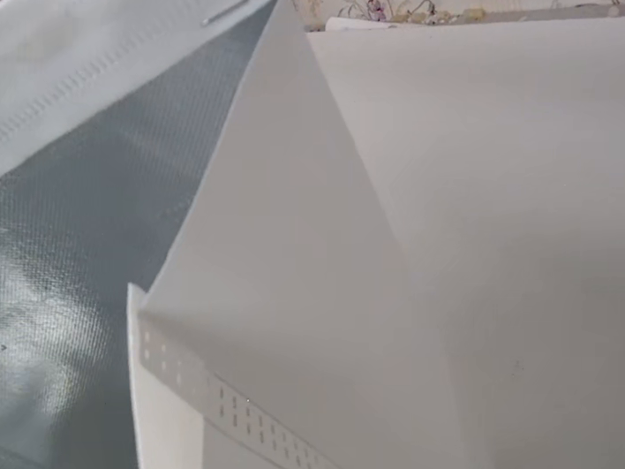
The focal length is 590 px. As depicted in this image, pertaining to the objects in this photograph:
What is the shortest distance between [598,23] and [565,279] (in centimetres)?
21.3

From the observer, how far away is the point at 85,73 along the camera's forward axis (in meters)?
0.154

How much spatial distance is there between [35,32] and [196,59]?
1.55 inches

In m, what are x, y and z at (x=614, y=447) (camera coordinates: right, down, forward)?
(0.146, 0.099, 0.305)

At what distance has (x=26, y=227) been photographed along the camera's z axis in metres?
0.175

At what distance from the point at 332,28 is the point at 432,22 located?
111mm

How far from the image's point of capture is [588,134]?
43.9 centimetres

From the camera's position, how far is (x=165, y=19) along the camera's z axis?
0.489ft

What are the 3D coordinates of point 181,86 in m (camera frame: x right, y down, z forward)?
(-0.034, -0.035, 0.157)

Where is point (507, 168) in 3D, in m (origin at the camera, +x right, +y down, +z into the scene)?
(0.130, -0.038, 0.450)

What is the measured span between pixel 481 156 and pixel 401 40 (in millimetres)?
183

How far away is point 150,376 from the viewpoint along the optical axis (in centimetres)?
8.9

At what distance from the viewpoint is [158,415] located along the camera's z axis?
0.086 meters

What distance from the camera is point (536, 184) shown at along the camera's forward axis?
0.429 m

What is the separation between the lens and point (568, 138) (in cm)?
44.2

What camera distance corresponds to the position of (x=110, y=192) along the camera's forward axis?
0.171 m
